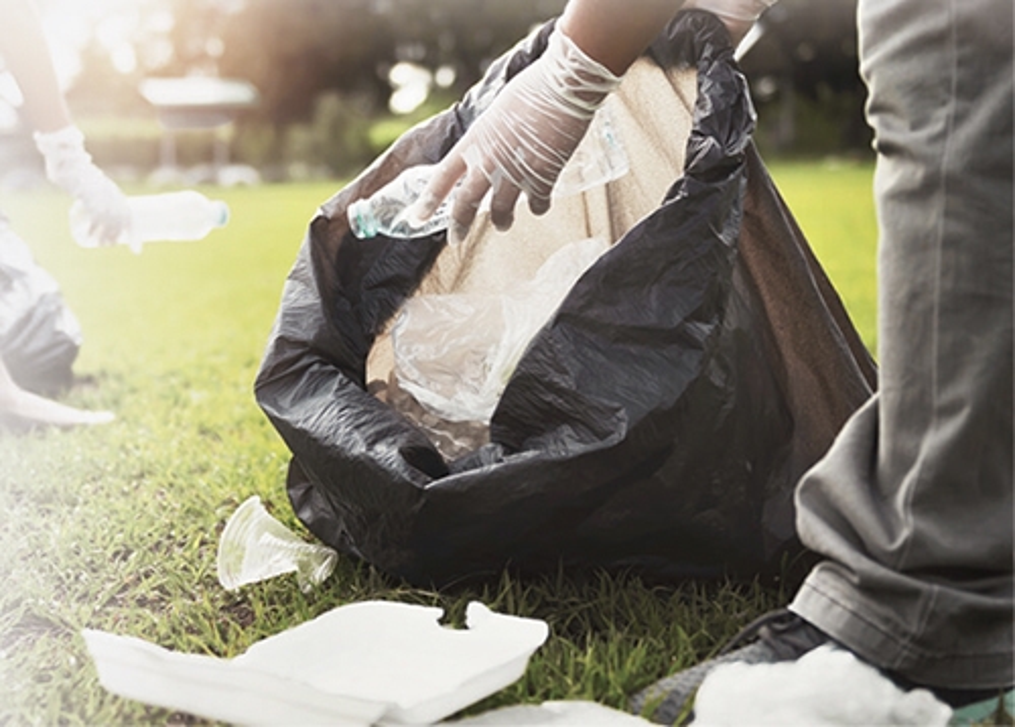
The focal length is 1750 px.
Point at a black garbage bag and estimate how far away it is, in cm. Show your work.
Location: (610, 366)
Opposite edges: (293, 482), (817, 262)
Size in the image = √((817 - 293)² + (482 - 262)²) = 568 px
Actual size ≈ 42.9 cm
Depth = focal length · actual size / size in the image = 1750 · 42.9 / 568 = 132.2 cm
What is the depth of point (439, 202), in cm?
136.1
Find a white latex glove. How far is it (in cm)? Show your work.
Location: (522, 137)
Opposite edges: (425, 218), (591, 59)
Size in the image = √((591 - 425)² + (218 - 59)²) = 230 px
Actual size ≈ 17.3 cm
Depth = focal length · actual size / size in the image = 1750 · 17.3 / 230 = 131.6 cm
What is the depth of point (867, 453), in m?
1.163
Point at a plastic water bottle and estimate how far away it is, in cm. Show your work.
Location: (415, 179)
Opposite edges: (350, 222), (622, 151)
Size in the image = √((622 - 350)² + (222 - 151)²) = 281 px
Actual size ≈ 23.2 cm
Depth = focal length · actual size / size in the image = 1750 · 23.2 / 281 = 144.5 cm
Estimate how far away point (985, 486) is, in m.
1.125
